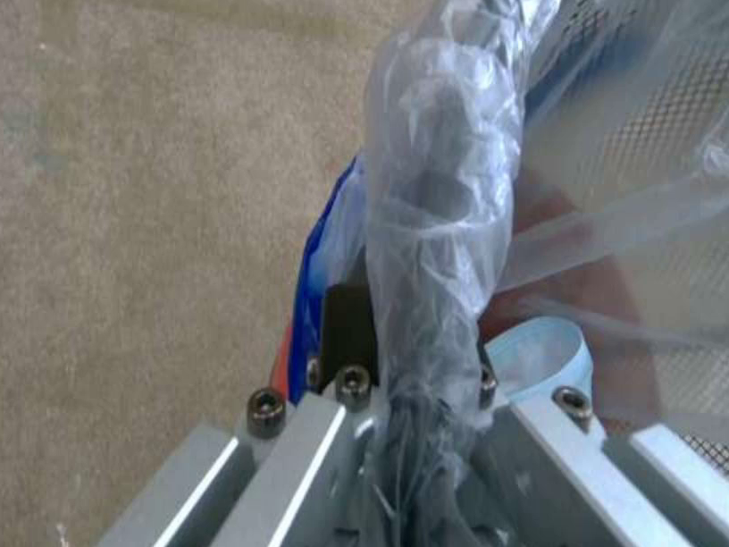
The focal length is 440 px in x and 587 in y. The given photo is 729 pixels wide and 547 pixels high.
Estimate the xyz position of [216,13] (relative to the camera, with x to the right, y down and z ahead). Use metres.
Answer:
(-0.218, -0.288, 0.635)

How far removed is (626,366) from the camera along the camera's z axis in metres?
0.227

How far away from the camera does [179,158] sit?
0.520m

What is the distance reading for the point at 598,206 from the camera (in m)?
0.211

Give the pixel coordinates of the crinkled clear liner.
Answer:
[440,223]

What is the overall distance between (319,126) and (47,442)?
434 mm

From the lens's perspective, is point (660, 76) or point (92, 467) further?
point (92, 467)

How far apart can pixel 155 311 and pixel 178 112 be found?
21.0 cm

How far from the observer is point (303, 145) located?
60.7 centimetres

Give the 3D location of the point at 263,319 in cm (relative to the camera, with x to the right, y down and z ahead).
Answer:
(-11.3, 3.9, 48.9)

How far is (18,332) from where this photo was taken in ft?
1.273

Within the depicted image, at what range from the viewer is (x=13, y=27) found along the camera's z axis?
49.8 centimetres

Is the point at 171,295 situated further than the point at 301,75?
No

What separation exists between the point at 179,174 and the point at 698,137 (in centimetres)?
48.8

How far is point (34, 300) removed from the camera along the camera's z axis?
40.3 centimetres

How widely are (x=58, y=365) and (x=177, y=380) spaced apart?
105 mm

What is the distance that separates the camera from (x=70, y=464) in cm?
36.8

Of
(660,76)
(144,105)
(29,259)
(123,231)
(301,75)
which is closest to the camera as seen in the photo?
(660,76)
